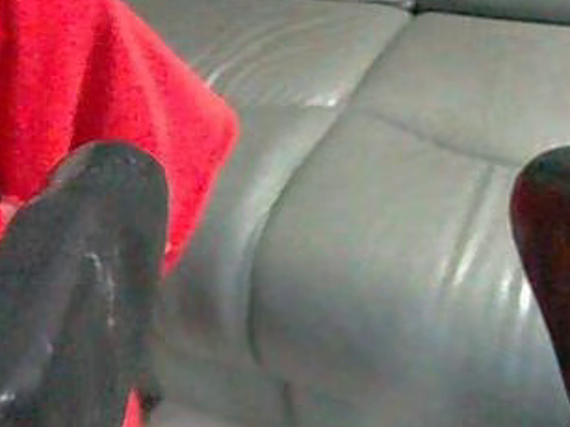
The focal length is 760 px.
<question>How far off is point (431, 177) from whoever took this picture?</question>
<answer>~26.3 inches</answer>
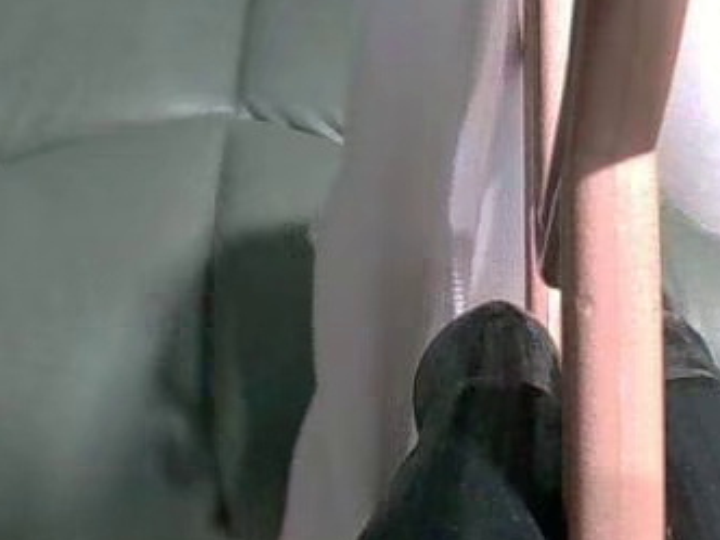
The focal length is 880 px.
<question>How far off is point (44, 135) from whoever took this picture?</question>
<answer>~23.1 inches</answer>
